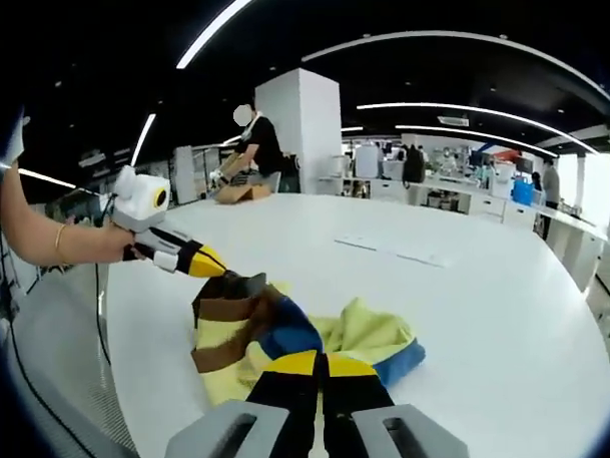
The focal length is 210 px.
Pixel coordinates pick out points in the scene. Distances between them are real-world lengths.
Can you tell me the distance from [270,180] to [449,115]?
5.617m

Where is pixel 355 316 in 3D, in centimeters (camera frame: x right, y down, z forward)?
(5.3, 9.2, 20.6)

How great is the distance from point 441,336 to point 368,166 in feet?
8.011

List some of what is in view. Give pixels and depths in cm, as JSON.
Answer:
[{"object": "round white table", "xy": [489, 313], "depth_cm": 22.1}, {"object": "white pillar", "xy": [298, 132], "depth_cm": 285.3}]

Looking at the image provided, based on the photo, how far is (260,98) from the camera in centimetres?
310.2

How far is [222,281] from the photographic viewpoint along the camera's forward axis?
0.802ft

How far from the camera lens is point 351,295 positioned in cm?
32.5

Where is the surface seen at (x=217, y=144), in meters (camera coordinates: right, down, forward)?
(-2.715, -2.670, 5.859)

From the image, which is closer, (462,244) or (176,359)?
(176,359)

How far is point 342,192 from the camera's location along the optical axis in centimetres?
310.8

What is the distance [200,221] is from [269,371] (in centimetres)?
99.2

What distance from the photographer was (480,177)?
12.609 ft

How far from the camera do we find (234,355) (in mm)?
177

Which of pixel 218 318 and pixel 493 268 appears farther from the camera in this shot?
pixel 493 268

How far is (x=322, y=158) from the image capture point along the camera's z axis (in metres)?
3.162

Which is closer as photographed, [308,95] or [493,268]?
[493,268]

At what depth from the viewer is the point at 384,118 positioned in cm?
554.4

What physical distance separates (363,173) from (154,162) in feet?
18.118
